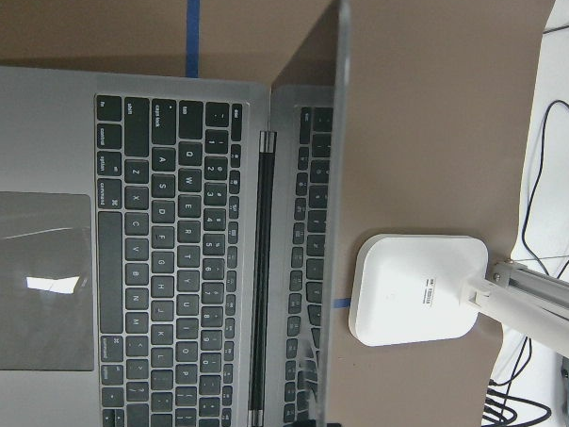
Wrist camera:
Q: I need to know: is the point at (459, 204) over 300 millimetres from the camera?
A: yes
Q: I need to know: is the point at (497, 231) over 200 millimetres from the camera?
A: yes
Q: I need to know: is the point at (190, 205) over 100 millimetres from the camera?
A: yes
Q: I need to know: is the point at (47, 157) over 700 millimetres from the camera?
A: no
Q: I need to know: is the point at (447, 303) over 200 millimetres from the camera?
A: yes
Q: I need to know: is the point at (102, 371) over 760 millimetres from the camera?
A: no
